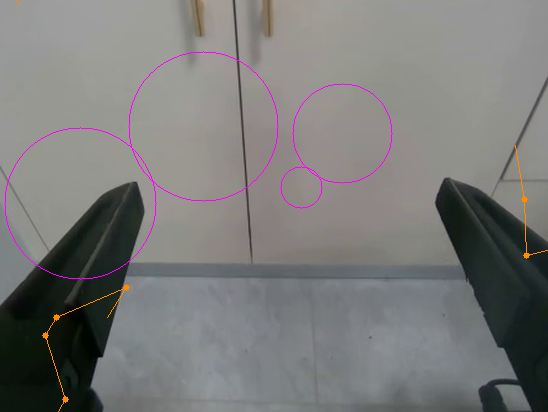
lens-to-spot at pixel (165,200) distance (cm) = 71
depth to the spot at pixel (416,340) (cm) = 82
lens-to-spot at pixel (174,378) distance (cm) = 77
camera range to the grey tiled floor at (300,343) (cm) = 82
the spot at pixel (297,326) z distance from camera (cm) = 85
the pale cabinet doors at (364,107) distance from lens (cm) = 58
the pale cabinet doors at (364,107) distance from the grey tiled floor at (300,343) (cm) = 49
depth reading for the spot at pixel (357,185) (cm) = 68
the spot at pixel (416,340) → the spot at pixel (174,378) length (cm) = 49
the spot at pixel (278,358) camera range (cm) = 80
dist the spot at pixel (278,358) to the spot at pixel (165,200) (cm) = 38
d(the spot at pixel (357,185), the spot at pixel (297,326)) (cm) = 34
